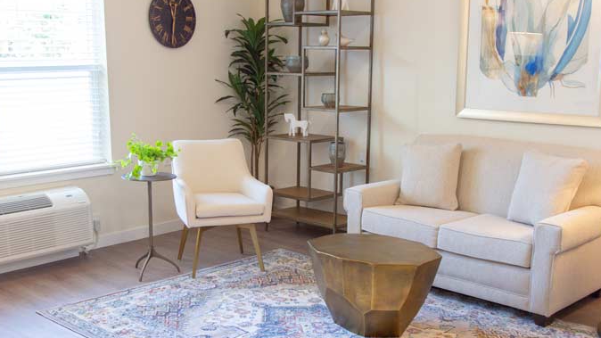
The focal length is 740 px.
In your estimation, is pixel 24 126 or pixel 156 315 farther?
pixel 24 126

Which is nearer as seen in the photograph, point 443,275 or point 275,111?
point 443,275

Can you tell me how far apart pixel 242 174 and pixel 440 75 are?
5.26ft

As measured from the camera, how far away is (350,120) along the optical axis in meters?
6.02

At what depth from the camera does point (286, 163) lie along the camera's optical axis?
659 cm

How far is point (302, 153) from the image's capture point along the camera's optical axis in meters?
6.50

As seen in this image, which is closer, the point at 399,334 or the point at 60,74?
the point at 399,334

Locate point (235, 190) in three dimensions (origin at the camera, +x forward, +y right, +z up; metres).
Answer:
(5.29, -0.46, -0.16)

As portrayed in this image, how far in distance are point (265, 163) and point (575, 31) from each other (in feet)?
9.52

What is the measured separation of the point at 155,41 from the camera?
5806 millimetres

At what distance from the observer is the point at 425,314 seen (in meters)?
4.17

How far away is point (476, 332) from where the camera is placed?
389cm

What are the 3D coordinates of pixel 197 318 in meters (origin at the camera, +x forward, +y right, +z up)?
(4.06, -0.57, -0.83)

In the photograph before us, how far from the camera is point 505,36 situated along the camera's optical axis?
499 cm

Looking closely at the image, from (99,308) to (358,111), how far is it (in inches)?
106

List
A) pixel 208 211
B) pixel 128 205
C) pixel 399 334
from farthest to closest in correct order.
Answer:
pixel 128 205, pixel 208 211, pixel 399 334

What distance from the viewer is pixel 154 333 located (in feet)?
12.6

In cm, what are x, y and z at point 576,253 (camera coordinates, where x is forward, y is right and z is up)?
(407, 152, -47)

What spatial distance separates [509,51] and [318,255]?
211cm

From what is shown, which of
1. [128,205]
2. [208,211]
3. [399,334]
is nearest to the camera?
[399,334]

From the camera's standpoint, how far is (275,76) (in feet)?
21.3

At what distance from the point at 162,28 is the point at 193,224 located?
1.83 meters

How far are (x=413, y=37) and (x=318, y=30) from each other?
949 mm
